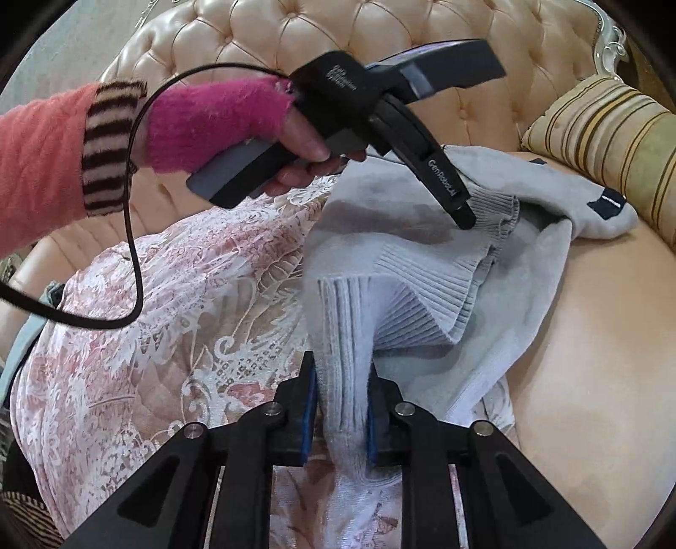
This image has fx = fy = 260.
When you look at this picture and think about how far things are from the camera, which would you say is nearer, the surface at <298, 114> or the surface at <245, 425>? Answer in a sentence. Looking at the surface at <298, 114> and the surface at <245, 425>, what sits nearer the lens is the surface at <245, 425>.
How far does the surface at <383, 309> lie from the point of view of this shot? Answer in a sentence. The distance from the camera to the surface at <383, 309> is 10.6 centimetres.
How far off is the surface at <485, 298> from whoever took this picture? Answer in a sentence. Measured from the camera, the surface at <485, 298> is 12.4 centimetres away.
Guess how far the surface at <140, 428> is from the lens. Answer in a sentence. In this image, the depth of the surface at <140, 428> is roughly 12.3 centimetres.
